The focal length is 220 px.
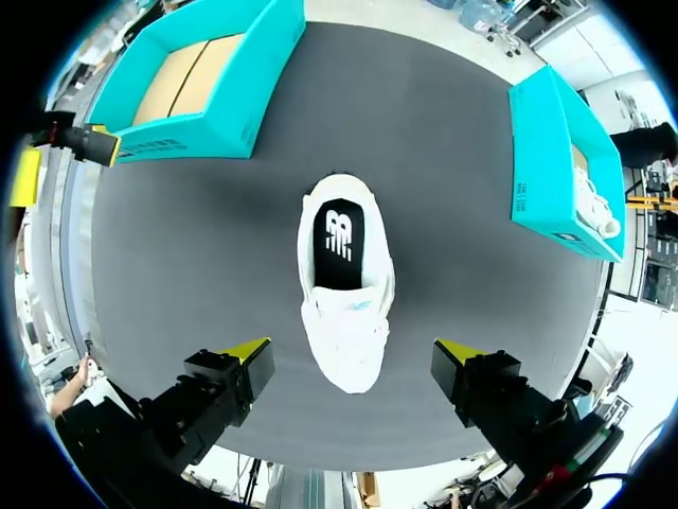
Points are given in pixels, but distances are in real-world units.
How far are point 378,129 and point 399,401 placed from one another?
1.492 feet

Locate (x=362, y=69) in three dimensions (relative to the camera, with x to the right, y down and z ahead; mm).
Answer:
(14, -308, 259)

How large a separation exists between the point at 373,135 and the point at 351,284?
0.688 ft

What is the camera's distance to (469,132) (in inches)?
11.35

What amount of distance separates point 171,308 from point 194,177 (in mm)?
228

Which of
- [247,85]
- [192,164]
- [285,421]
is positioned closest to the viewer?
[247,85]

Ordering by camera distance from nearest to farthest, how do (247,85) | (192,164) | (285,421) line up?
(247,85) → (192,164) → (285,421)

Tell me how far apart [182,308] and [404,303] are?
1.206 feet

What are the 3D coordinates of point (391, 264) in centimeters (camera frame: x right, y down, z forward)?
(3.7, 0.3, 21.6)

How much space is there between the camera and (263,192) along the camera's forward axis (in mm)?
279

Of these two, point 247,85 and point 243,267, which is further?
point 243,267

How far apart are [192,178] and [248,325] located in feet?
0.814

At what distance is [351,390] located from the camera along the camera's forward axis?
0.263 metres

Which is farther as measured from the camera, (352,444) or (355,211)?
(352,444)

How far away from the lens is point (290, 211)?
287 millimetres

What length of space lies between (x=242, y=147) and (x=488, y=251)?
0.399m

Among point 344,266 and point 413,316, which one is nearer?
point 344,266

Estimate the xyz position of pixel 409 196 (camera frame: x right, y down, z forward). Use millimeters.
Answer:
(78, -91, 297)

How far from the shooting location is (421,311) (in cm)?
32.3

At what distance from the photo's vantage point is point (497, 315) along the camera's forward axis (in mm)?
340

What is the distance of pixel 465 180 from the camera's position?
30.0 centimetres

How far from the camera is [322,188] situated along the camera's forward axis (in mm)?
192

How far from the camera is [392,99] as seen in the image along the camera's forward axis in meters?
0.272
